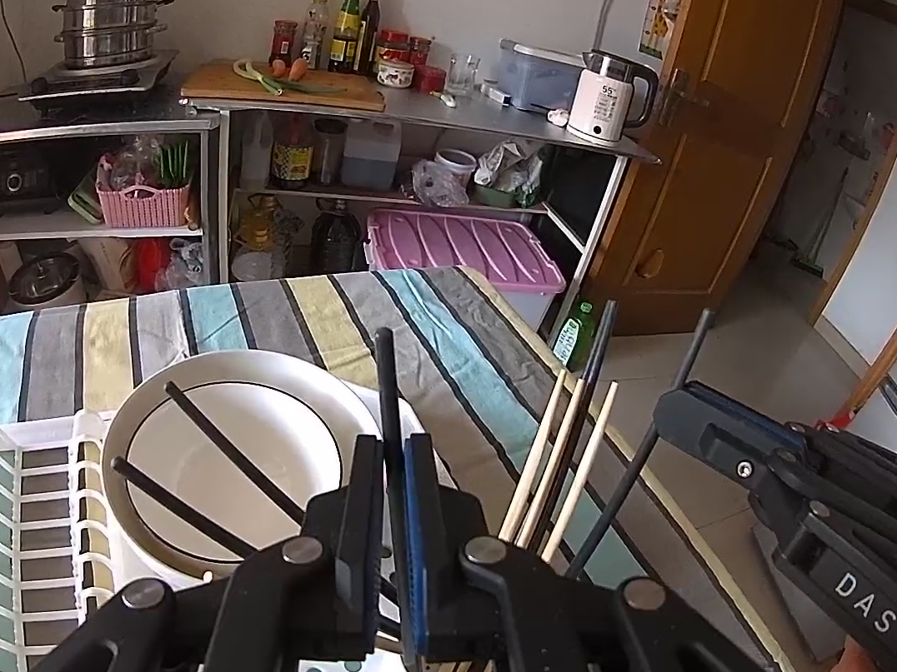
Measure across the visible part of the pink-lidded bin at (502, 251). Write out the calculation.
Actual size ≈ 59.6 cm
Edge pixels: (368, 218), (563, 289)
Size in pixels = √((563 − 368)² + (289 − 218)²) = 208 px
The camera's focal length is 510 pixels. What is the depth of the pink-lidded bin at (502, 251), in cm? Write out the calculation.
Distance = focal length × actual size ÷ size in pixels = 510 × 59.6 ÷ 208 = 146.1 cm
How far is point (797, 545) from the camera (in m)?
0.088
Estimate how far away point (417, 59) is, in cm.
134.8
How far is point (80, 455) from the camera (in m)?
0.298
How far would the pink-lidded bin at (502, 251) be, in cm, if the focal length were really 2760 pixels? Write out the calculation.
Distance = focal length × actual size ÷ size in pixels = 2760 × 59.6 ÷ 208 = 790.8 cm
